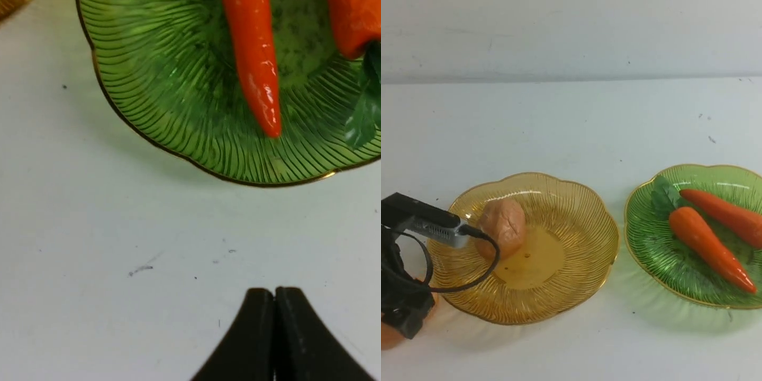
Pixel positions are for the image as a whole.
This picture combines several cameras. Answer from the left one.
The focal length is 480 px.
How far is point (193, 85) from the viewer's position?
339 millimetres

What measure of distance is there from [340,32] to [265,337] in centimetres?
26.0

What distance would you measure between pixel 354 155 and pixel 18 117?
235 mm

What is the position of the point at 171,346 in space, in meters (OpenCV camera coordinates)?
(-0.013, 0.107, 0.333)

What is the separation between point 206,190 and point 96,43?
118 mm

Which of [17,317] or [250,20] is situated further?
[17,317]

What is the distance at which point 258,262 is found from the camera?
327mm

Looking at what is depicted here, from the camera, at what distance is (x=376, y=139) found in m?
0.29

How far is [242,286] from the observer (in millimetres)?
327

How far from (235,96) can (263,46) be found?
4.1cm

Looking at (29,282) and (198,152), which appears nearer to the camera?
(198,152)

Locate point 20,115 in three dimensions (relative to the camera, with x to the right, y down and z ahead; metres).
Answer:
(-0.119, -0.053, 0.363)

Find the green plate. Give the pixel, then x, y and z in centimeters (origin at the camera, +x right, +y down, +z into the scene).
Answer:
(184, 105), at (-0.4, -5.8, 33.5)

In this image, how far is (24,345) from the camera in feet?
1.15

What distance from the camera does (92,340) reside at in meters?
0.34

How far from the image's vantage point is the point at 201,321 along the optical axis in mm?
331

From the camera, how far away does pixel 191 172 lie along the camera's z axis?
339 millimetres
